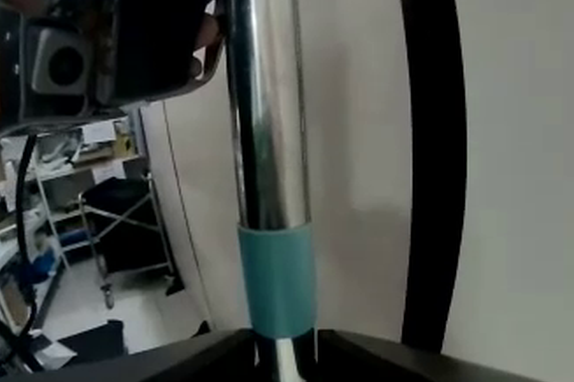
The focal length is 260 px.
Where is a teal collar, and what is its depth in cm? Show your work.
Location: (278, 282)
Edge pixels: (245, 285), (315, 279)
Span in the image = sqrt((315 - 245)^2 + (285 - 279)^2) = 70 px
Real span ≈ 2.4 cm
Distance from the camera = focal length * real span / span in the image = 260 * 2.4 / 70 = 8.9 cm
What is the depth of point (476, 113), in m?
0.096
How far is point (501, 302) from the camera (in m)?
0.105
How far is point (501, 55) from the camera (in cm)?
8.0
